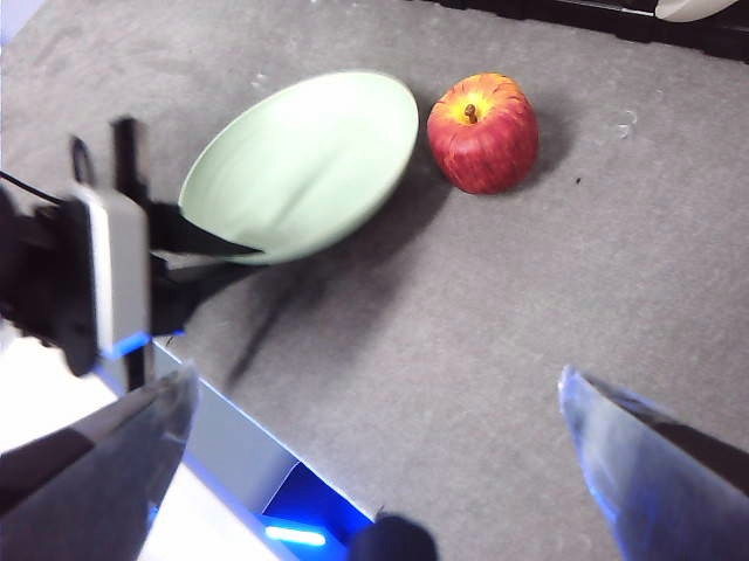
the green plate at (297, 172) sideways correction (inches; positive means right)	-2.7
Tool tip up/down in camera frame to the apple	up
left or right from the fingertips to the apple	right
